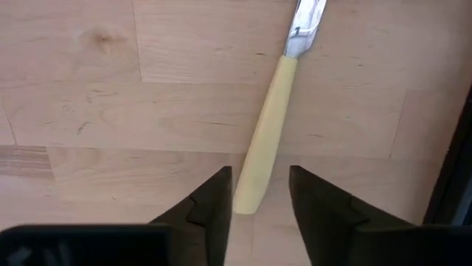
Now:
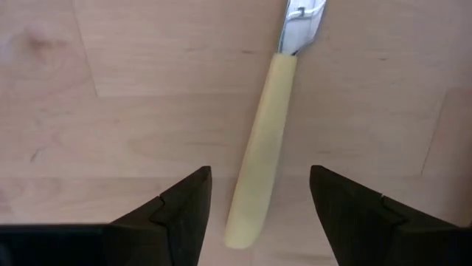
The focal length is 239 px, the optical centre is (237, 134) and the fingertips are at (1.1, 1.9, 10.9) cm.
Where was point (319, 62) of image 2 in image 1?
[314, 63]
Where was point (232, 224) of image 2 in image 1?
[240, 192]
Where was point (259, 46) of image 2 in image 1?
[269, 50]
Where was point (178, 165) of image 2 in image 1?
[199, 141]
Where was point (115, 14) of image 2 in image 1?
[164, 19]
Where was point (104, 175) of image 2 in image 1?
[137, 147]
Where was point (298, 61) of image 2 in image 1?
[298, 63]
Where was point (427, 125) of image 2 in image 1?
[392, 118]
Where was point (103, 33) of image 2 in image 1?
[153, 33]
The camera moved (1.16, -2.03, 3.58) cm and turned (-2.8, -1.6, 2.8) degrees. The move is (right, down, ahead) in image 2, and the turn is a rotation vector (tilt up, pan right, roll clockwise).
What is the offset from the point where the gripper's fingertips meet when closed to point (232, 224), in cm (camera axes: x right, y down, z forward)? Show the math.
Match in image 1: (240, 192)
Lens distortion: small
Corrected for the turn = (240, 192) rotated by (2.8, 1.6, -2.8) degrees = (249, 179)
Disparity in y = 179 - 224 = -45 px
Pixels from centre = 179 - 134 = 45 px
Depth = (focal length * move down - pixels from centre * move ahead) / disparity = (239 * (-2.03) - 45 * 3.58) / (-45) = (-485.17 - 161.1) / (-45) = -646.27 / (-45) = 14.4 cm
Right of the camera = (x - centre x) * depth / focal length = (232 - 237) * 14.4 / 239 = -0.3 cm
Down from the camera = (y - centre y) * depth / focal length = (224 - 134) * 14.4 / 239 = 5.4 cm
Offset = (right, down, depth) - fingertips = (-0.3, 5.4, 14.4) - (1.1, 1.9, 10.9) = (-1.4, 3.5, 3.5) cm
Between the fingers? no
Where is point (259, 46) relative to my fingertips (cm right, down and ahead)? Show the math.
Match in image 1: (269, 50)
Lens distortion: small
Corrected for the turn = (269, 50) rotated by (2.8, 1.6, -2.8) degrees = (272, 35)
Disparity in x = 272 - 259 = 13 px
Pixels from centre = 272 - 237 = 35 px
Depth = (focal length * move right - pixels from centre * move ahead) / disparity = (239 * 1.16 - 35 * 3.58) / 13 = (277.24 - 125.3) / 13 = 151.94 / 13 = 11.7 cm
Right of the camera = (x - centre x) * depth / focal length = (259 - 237) * 11.7 / 239 = 1.1 cm
Down from the camera = (y - centre y) * depth / focal length = (46 - 134) * 11.7 / 239 = -4.3 cm
Offset = (right, down, depth) - fingertips = (1.1, -4.3, 11.7) - (1.1, 1.9, 10.9) = (0.0, -6.2, 0.8) cm
Between the fingers? no
